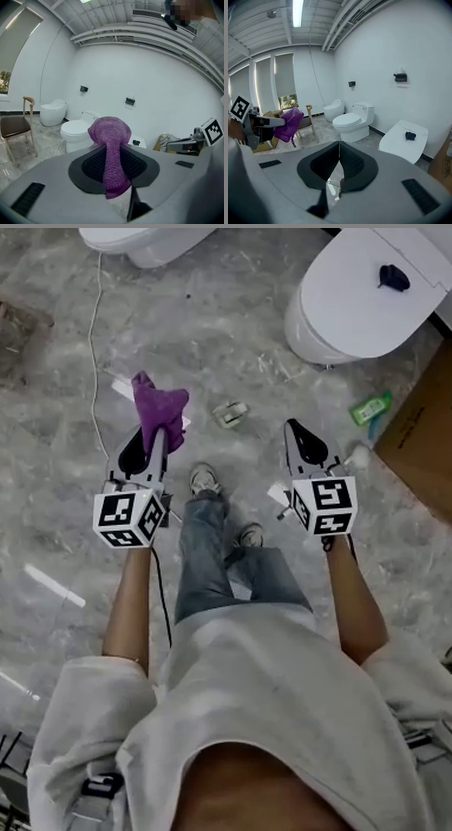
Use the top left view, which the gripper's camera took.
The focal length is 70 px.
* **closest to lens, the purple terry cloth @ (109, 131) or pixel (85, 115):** the purple terry cloth @ (109, 131)
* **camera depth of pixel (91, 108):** 148.2 centimeters
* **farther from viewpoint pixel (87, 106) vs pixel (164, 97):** pixel (87, 106)
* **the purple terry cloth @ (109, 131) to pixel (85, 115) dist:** 116.0 centimeters
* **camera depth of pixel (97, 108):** 143.8 centimeters
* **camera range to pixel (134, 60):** 118.3 centimeters
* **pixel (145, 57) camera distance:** 111.3 centimeters
